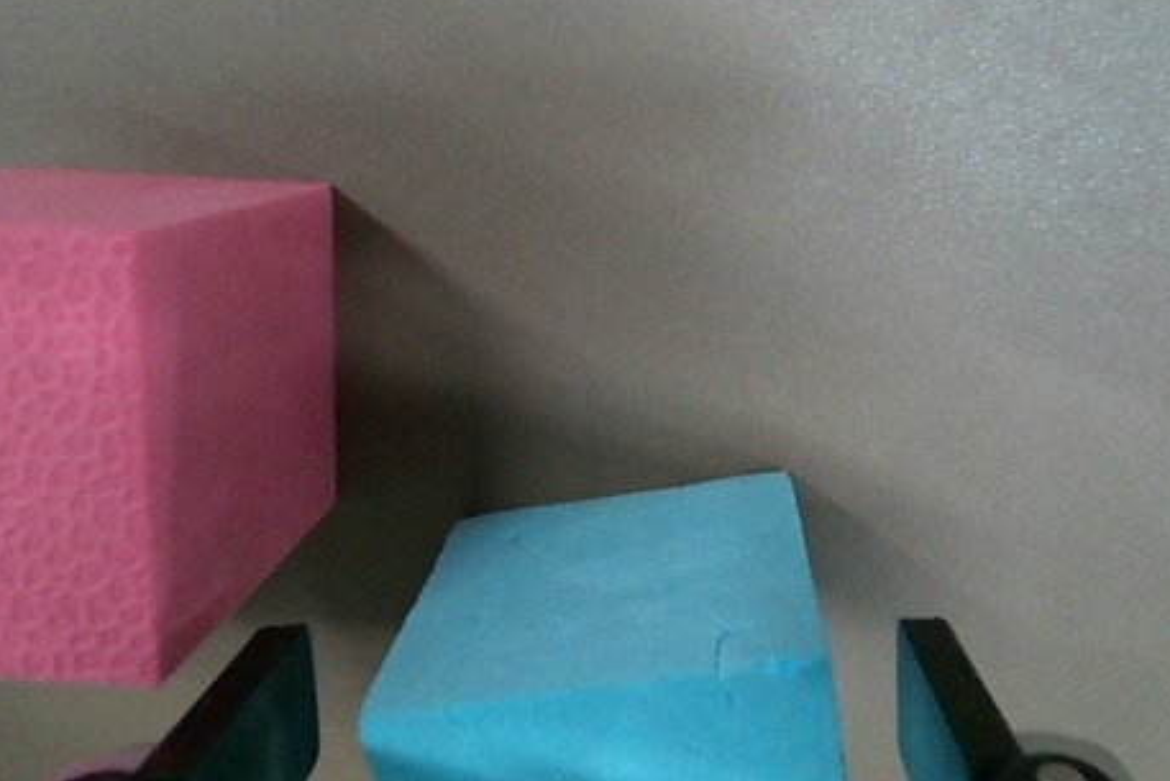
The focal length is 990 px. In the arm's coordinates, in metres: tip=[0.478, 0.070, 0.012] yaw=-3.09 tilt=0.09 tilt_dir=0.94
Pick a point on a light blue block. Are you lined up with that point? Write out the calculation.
Light blue block: at (605, 708)
Spot straight below the gripper: (608, 636)
Gap right in the picture ≈ 0.005 m
Gap up in the picture ≈ 0.016 m, after correcting for the viewing angle (in raw pixels, the point is below the landing spot)
Picture right, in the arm's axes = (cos(yaw), sin(yaw)) = (cos(-3.09), sin(-3.09)) = (-0.999, -0.052)
Picture up, in the arm's axes = (-sin(yaw), cos(yaw)) = (0.052, -0.999)
Move = gap right * picture right + gap up * picture up = 0.005 * (-0.999, -0.052) + 0.016 * (0.052, -0.999) = (-0.004, -0.016) m
Goal = tip + move = (0.478, 0.070) + (-0.004, -0.016) = (0.474, 0.054) m
Length of the move = sqrt((-0.004)^2 + (-0.016)^2) = 0.016 m
Lined up (within 0.02 m)? 0.016 < 0.02, so yes
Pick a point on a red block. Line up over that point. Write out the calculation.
Red block: at (80, 413)
Spot straight below the gripper: (608, 636)
Gap right in the picture ≈ -0.056 m
Gap up in the picture ≈ 0.053 m
Picture right, in the arm's axes = (cos(yaw), sin(yaw)) = (cos(-3.09), sin(-3.09)) = (-0.999, -0.052)
Picture up, in the arm's axes = (-sin(yaw), cos(yaw)) = (0.052, -0.999)
Move = gap right * picture right + gap up * picture up = -0.056 * (-0.999, -0.052) + 0.053 * (0.052, -0.999) = (0.059, -0.050) m
Goal = tip + move = (0.478, 0.070) + (0.059, -0.050) = (0.537, 0.020) m
Length of the move = sqrt(0.059^2 + (-0.050)^2) = 0.077 m
Lined up before moving (within 0.02 m)? 0.077 >= 0.02, so no
